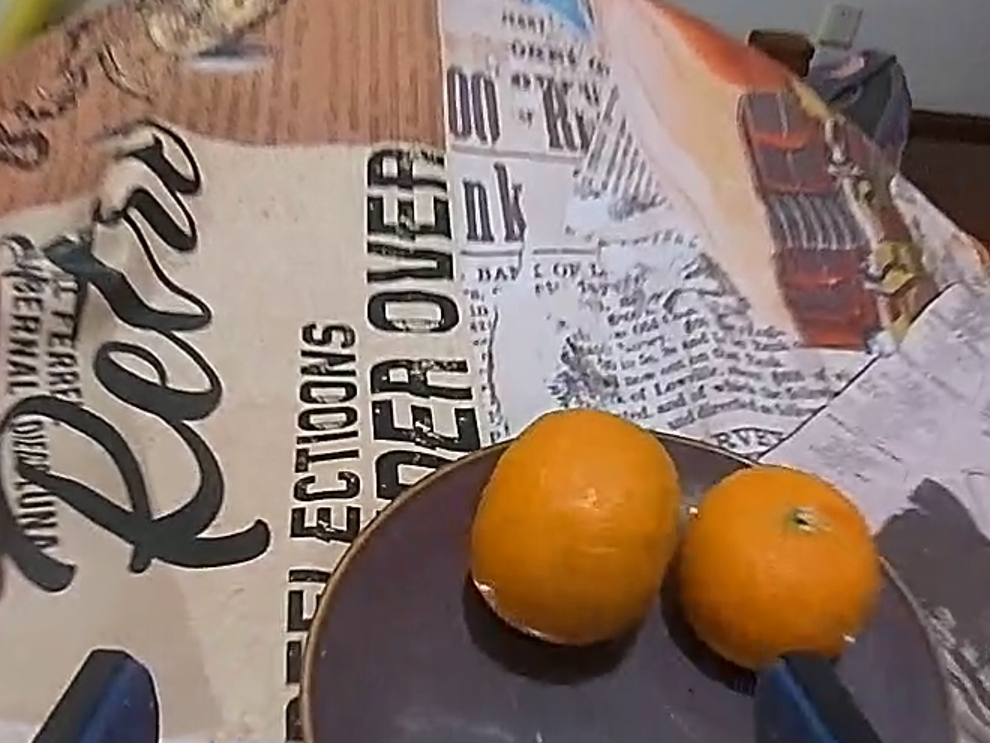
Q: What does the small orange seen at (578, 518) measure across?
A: Somewhere near 2.1 inches.
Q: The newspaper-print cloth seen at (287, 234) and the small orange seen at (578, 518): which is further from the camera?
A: The newspaper-print cloth is the farther one.
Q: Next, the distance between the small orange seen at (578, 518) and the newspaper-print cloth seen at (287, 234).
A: Looks like 10.0 inches.
